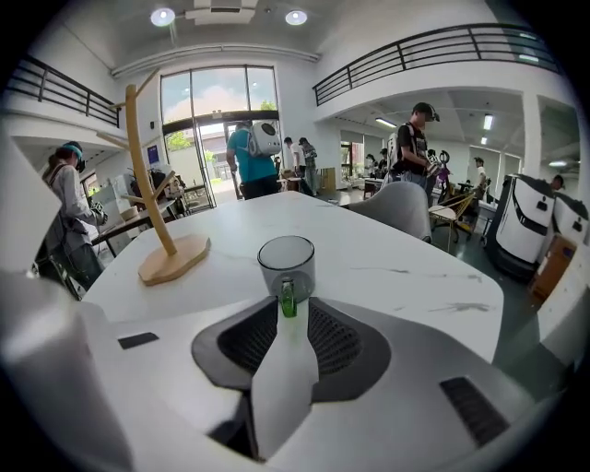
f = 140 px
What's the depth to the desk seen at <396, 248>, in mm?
194 mm
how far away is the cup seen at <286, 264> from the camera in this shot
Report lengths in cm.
12.9 cm
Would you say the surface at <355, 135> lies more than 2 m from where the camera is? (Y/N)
Y
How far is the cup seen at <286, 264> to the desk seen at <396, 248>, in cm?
18.6 cm
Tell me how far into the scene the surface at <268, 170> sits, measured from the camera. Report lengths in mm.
1659 mm
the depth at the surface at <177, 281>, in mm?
183 mm
